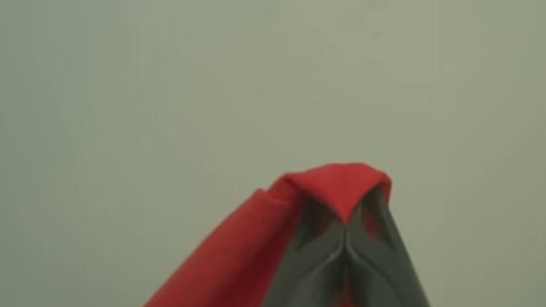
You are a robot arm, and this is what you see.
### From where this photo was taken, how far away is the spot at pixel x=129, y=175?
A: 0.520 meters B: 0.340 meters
A: 0.520 meters

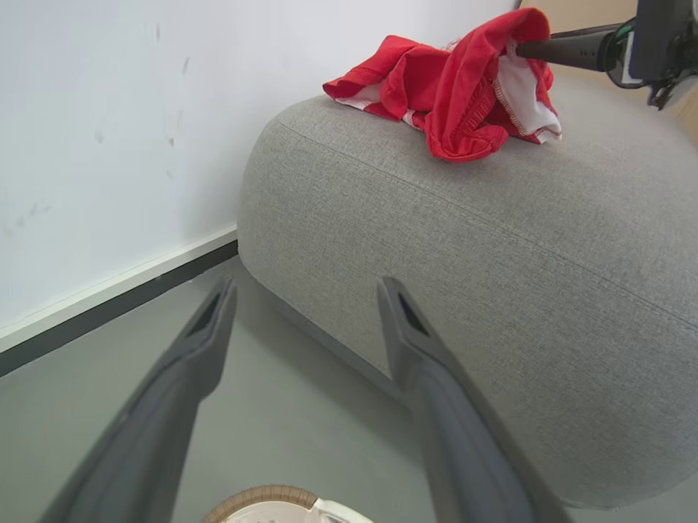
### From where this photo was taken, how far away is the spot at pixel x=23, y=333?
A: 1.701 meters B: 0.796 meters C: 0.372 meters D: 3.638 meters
C: 0.372 meters

